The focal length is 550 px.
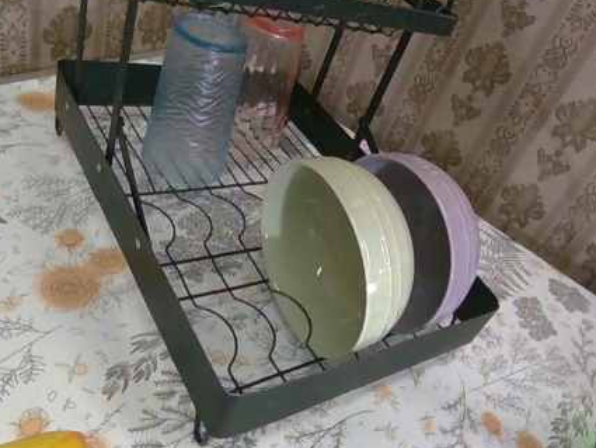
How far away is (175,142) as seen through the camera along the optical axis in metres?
0.531

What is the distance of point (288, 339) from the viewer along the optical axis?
471 millimetres

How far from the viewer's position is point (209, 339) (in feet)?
1.459

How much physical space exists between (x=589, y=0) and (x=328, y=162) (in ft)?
1.498

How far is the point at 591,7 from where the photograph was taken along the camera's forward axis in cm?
62.6

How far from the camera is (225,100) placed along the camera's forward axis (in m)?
0.523

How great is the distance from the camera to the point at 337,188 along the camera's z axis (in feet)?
1.201

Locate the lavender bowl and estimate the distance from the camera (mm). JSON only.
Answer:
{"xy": [445, 231], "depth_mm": 431}

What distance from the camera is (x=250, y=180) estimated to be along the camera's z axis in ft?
2.007

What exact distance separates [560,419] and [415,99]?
0.484 meters

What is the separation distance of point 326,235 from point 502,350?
0.807ft

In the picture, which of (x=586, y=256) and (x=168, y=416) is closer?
(x=168, y=416)

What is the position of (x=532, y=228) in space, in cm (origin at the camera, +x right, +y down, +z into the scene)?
(33.9, 0.6, 76.2)

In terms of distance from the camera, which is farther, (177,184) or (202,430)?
(177,184)

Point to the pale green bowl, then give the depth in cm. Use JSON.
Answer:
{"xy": [326, 253], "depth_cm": 44.3}

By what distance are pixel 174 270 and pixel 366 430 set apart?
0.210m

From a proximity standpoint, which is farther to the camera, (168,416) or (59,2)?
(59,2)

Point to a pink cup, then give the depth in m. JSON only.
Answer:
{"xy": [274, 68], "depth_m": 0.585}

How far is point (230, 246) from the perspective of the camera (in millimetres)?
528

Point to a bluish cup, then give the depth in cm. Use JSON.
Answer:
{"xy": [195, 99], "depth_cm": 50.9}

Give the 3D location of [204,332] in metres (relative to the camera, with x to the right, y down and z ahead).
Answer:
(-0.076, 0.088, 0.448)
